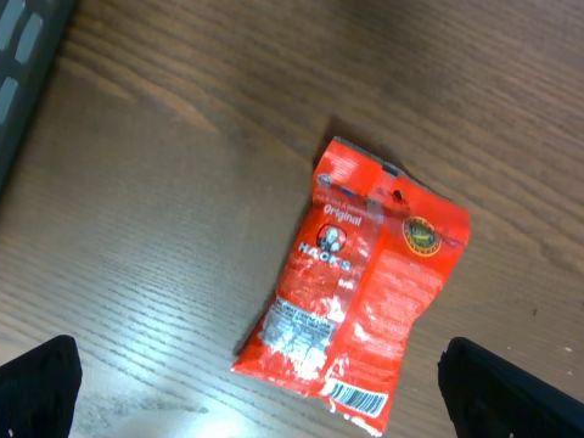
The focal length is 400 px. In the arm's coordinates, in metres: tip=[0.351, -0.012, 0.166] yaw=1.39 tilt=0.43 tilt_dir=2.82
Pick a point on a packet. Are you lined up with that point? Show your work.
Packet: at (382, 235)
Spot straight below the gripper: (238, 259)
Offset right in the image ≈ 0.088 m
Offset up in the image ≈ 0.020 m
Image right, in the arm's axes = (cos(yaw), sin(yaw)) = (cos(1.39), sin(1.39)) = (0.180, 0.984)
Image up, in the arm's axes = (-sin(yaw), cos(yaw)) = (-0.984, 0.180)
Move = offset right × image right + offset up × image up = 0.088 × (0.180, 0.984) + 0.020 × (-0.984, 0.180) = (-0.004, 0.090) m
Target = tip + move = (0.351, -0.012) + (-0.004, 0.090) = (0.347, 0.078) m
Distance to move = √((-0.004)² + 0.090²) = 0.090 m
Lined up (within 0.02 m)? 0.090 ≥ 0.02, so no
